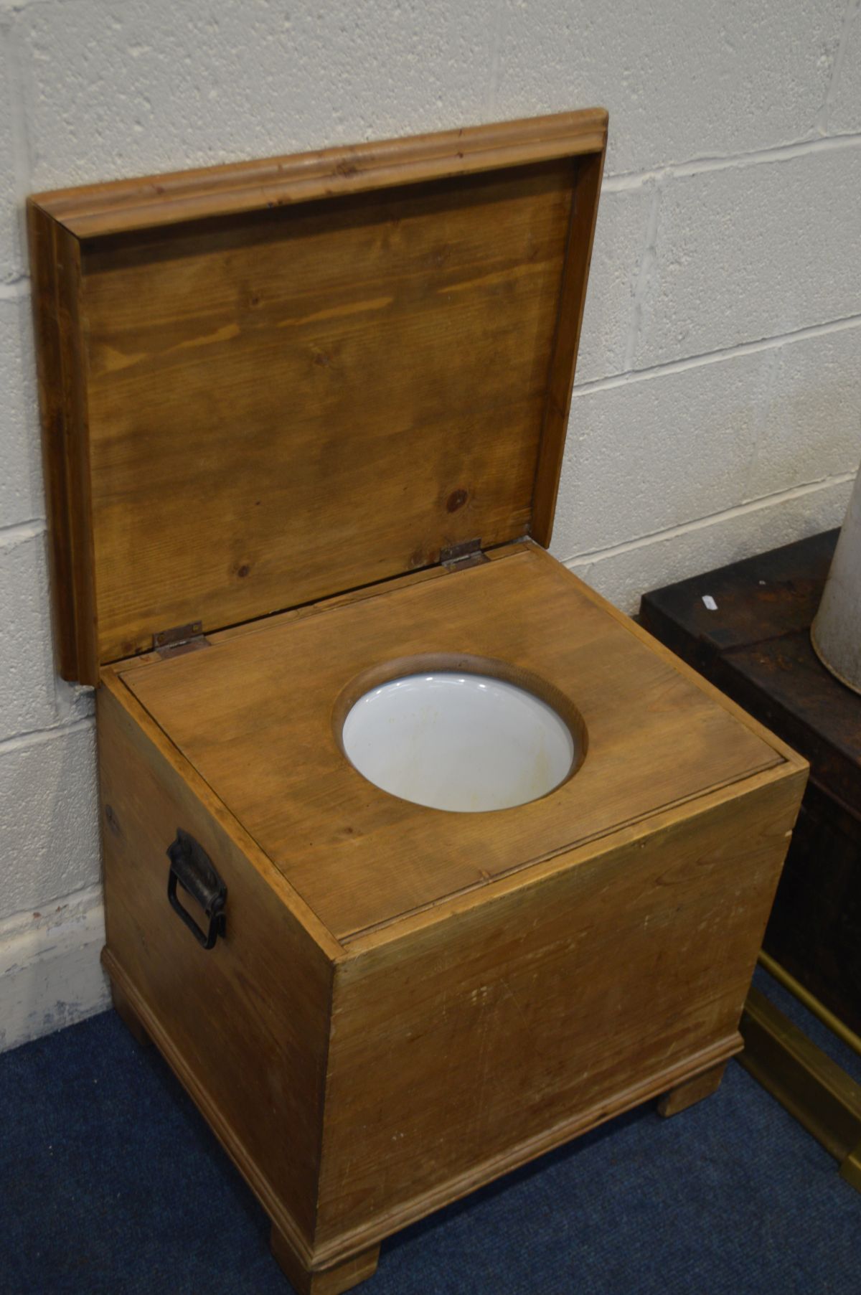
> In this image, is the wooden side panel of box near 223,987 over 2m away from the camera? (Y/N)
N
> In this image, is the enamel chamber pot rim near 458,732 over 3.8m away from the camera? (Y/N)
N
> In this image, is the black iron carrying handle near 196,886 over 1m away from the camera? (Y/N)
Y
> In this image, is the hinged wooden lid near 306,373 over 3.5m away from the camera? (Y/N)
N
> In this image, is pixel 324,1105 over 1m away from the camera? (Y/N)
Y
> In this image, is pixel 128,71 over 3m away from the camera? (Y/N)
N
